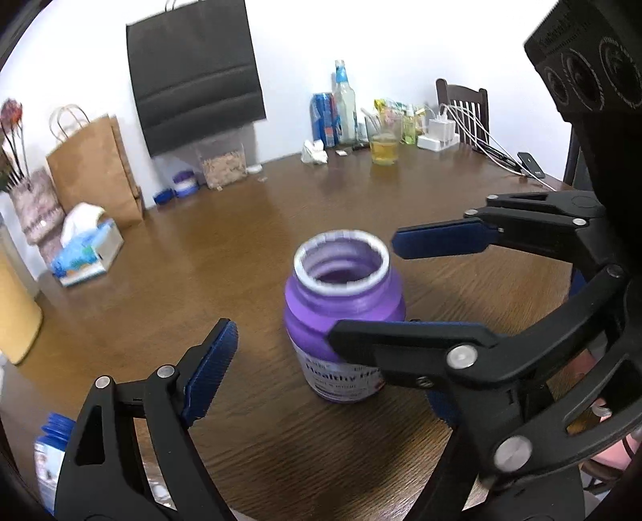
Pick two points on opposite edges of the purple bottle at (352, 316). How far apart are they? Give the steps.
Physical size ≈ 5.5 cm
Endpoints: (284, 314), (404, 318)
Size in the image = √((404 − 284)² + (318 − 314)²) = 120 px
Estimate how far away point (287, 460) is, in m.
0.111
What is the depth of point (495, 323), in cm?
16.8
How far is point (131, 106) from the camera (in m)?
0.360
